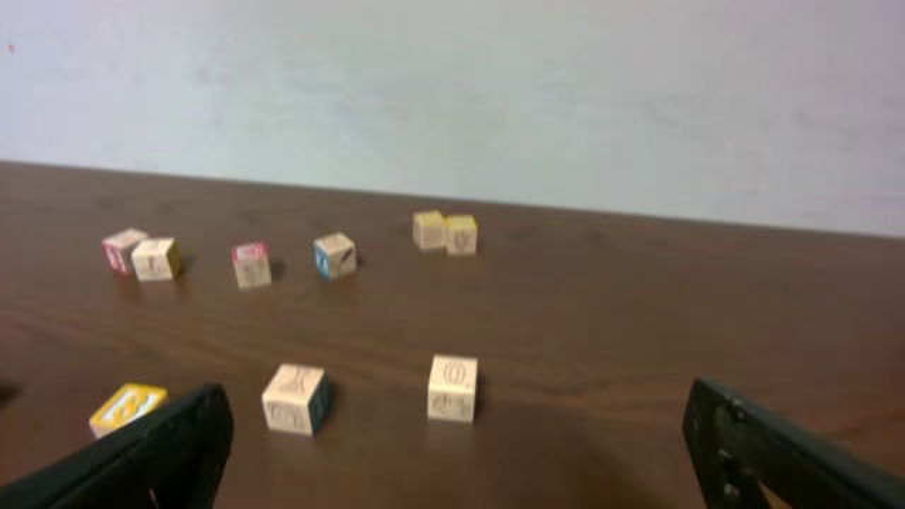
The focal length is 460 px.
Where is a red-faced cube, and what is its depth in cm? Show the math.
Pixel: (120, 242)
Opposite edges: (112, 269), (129, 229)
Span in the image = √((129 − 112)² + (269 − 229)²) = 43 px
Physical span ≈ 4.2 cm
Depth = focal length × physical span ÷ span in the image = 460 × 4.2 ÷ 43 = 44.9 cm
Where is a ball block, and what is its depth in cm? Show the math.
Pixel: (297, 393)
Opposite edges: (290, 432), (301, 365)
Span in the image = √((301 − 290)² + (432 − 365)²) = 68 px
Physical span ≈ 4.1 cm
Depth = focal length × physical span ÷ span in the image = 460 × 4.1 ÷ 68 = 27.7 cm
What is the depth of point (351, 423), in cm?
29.8
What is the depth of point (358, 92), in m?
0.564
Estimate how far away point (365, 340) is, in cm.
36.8
